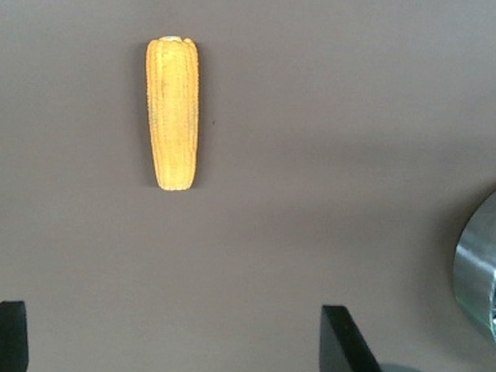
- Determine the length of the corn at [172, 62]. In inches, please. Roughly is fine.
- 6 in
